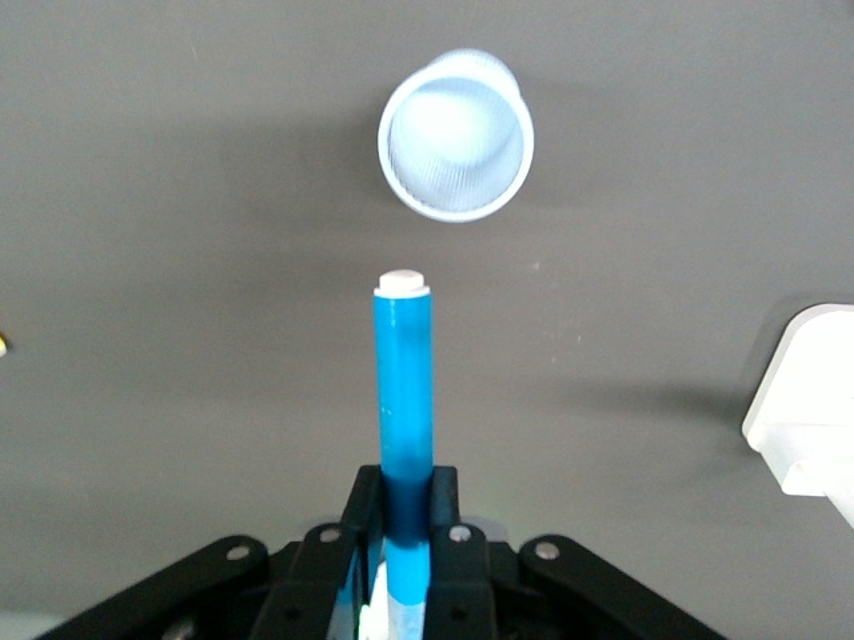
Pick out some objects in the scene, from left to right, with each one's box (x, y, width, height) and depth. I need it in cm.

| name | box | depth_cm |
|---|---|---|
| white plastic object | [375, 269, 55, 30] | 13.5 |
| white plastic object | [378, 49, 156, 174] | 38.4 |
| white plastic object | [742, 304, 112, 223] | 48.6 |

